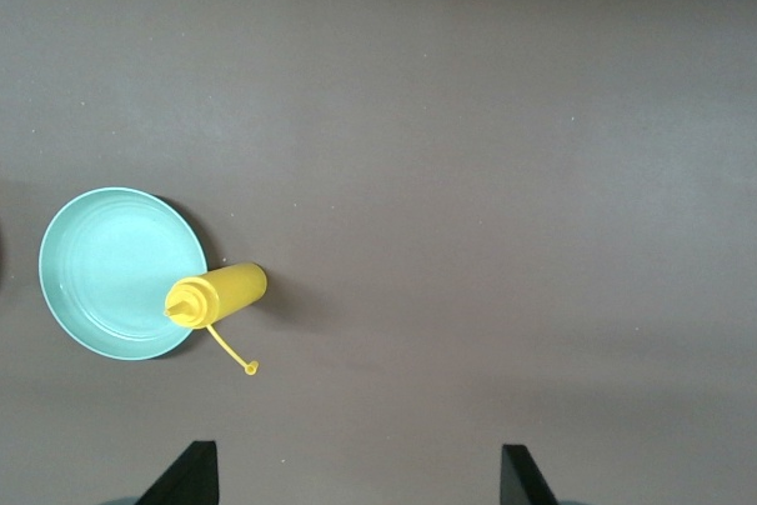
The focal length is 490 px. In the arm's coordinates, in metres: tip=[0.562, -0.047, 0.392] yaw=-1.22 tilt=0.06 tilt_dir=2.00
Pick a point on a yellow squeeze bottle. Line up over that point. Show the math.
Yellow squeeze bottle: at (217, 295)
Where the gripper would land: (404, 289)
Error right in the picture ≈ -0.154 m
Error up in the picture ≈ 0.016 m
Picture right, in the arm's axes = (cos(yaw), sin(yaw)) = (cos(-1.22), sin(-1.22)) = (0.344, -0.939)
Picture up, in the arm's axes = (-sin(yaw), cos(yaw)) = (0.939, 0.344)
Move = error right · picture right + error up · picture up = -0.154 · (0.344, -0.939) + 0.016 · (0.939, 0.344) = (-0.038, 0.150) m
New position = tip + move = (0.562, -0.047) + (-0.038, 0.150) = (0.524, 0.103) m
Distance to move = √((-0.038)² + 0.150²) = 0.155 m
Lined up already (within 0.02 m)? 0.155 ≥ 0.02, so no
